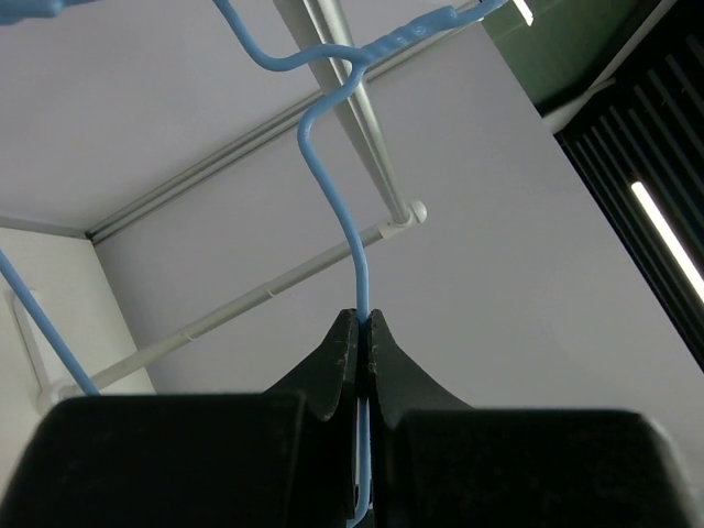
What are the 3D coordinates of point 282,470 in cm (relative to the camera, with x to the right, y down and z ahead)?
(-0.6, 1.6, 3.4)

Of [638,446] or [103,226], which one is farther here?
[103,226]

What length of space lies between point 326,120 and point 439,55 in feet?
0.856

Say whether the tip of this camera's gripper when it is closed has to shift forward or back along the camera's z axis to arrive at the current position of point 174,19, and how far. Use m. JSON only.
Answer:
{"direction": "forward", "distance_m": 0.400}

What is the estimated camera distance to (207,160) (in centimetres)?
90.3

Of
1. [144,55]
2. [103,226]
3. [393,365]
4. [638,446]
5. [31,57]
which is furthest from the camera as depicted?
[103,226]

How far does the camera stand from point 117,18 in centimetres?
51.0

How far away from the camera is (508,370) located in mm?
804

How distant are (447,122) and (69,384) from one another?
79.8 cm

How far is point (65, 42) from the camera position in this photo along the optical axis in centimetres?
50.8

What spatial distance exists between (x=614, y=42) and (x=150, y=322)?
2353mm

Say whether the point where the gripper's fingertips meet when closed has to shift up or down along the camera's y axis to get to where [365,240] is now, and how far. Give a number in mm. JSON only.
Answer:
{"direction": "up", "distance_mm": 50}

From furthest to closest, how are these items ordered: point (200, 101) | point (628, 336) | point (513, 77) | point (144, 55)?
1. point (513, 77)
2. point (628, 336)
3. point (200, 101)
4. point (144, 55)

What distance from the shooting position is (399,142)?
0.863 m

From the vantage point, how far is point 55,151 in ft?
2.185

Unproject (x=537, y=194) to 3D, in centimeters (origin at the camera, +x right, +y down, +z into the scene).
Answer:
(34.2, -13.4, 81.6)

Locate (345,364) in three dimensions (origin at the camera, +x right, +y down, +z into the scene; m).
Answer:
(-0.003, 0.022, 0.096)

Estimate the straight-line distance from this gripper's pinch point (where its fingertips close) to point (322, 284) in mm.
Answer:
727

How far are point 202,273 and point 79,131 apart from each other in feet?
1.172

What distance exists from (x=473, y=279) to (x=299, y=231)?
36.1 cm

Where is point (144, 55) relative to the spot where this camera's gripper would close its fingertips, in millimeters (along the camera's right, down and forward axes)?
(-292, -305, 432)

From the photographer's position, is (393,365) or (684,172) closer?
(393,365)

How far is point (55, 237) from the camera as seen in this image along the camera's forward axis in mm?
821

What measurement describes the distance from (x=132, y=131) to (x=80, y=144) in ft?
0.262

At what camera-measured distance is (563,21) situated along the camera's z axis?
5.331 feet

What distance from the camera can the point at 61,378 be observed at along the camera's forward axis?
2.138ft

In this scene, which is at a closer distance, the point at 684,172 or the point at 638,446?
the point at 638,446
